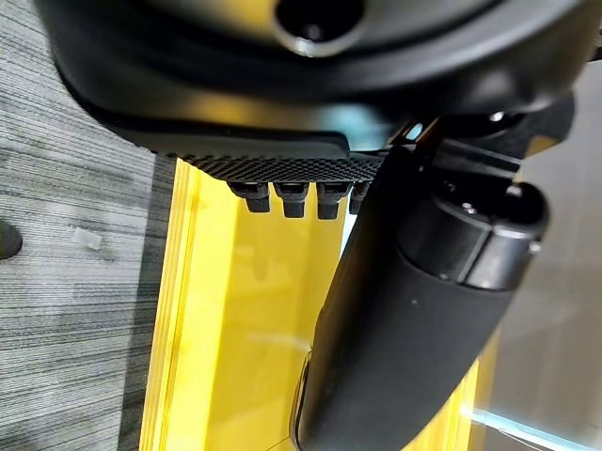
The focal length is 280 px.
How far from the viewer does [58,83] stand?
477mm

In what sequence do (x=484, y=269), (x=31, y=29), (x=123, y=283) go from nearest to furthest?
(x=484, y=269)
(x=31, y=29)
(x=123, y=283)

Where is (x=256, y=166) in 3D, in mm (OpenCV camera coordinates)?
(-18, -22, 86)

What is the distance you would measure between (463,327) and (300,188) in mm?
91

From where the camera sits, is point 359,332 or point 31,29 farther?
point 31,29

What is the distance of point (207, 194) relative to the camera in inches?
18.74

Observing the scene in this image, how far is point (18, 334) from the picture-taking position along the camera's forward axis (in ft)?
1.570

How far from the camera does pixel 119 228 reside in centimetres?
57.9

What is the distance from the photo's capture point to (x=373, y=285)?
7.0cm

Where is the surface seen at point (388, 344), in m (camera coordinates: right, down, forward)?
(0.019, 0.027, 0.073)

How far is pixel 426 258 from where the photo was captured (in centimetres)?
6.1

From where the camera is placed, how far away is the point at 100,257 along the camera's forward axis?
0.559 m

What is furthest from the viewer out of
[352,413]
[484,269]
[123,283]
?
[123,283]

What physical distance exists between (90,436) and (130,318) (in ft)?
0.832

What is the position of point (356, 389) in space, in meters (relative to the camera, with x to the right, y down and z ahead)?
(0.012, 0.043, 0.082)

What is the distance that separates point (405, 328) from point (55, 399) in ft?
2.460

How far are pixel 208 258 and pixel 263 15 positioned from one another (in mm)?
492

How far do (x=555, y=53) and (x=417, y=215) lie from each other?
0.033 metres

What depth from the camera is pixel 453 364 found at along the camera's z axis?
0.071m

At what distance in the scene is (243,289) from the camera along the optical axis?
0.566m

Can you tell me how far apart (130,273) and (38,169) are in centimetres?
24.5

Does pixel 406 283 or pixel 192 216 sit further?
pixel 192 216

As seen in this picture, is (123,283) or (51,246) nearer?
(51,246)
